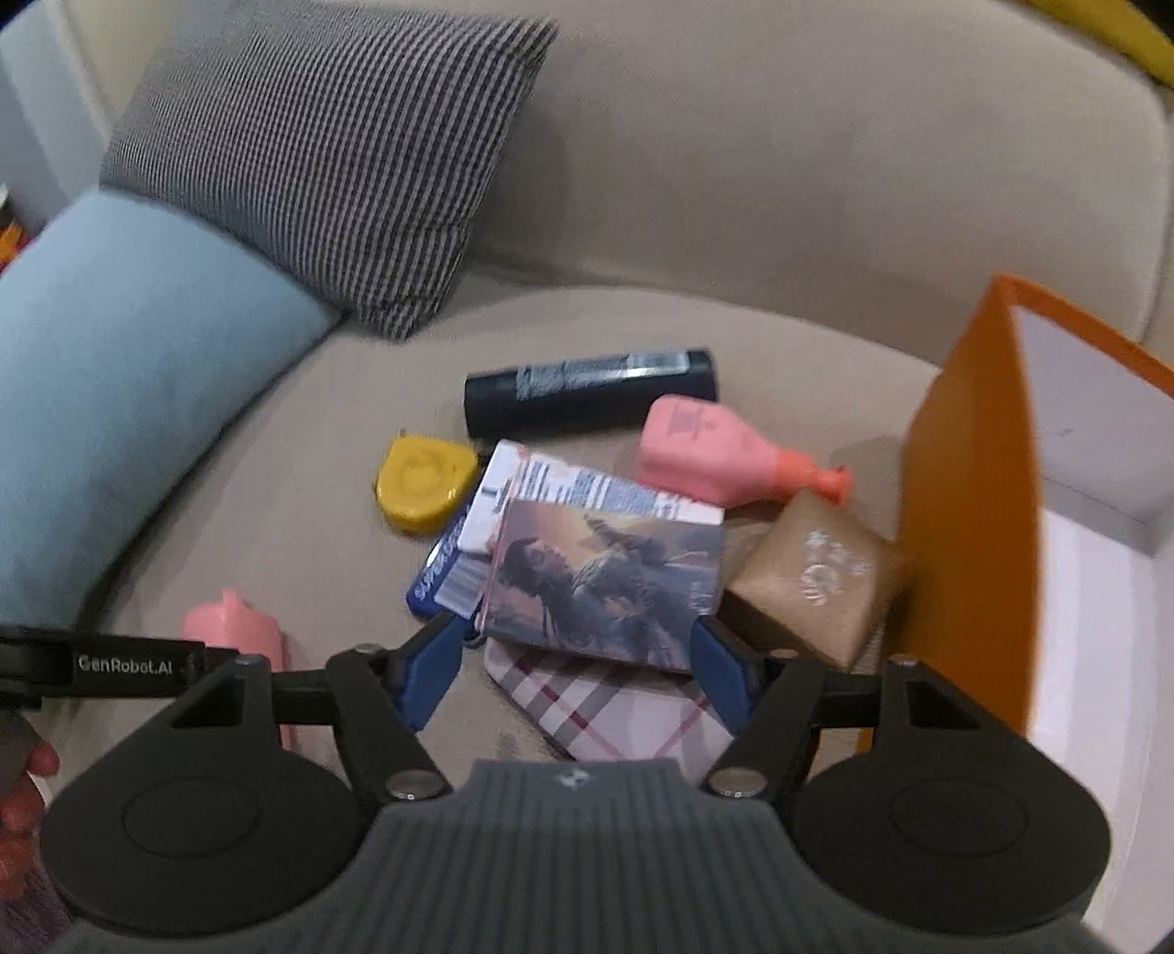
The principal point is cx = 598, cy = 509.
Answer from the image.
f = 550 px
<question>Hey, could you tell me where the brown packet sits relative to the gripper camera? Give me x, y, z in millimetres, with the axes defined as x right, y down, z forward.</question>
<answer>[81, 27, 188]</answer>
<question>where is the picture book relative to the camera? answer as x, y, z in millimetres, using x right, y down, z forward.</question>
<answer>[2, 29, 199]</answer>
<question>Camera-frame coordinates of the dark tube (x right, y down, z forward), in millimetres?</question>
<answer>[-3, -57, 274]</answer>
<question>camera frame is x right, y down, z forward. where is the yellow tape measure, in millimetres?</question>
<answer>[-86, -13, 269]</answer>
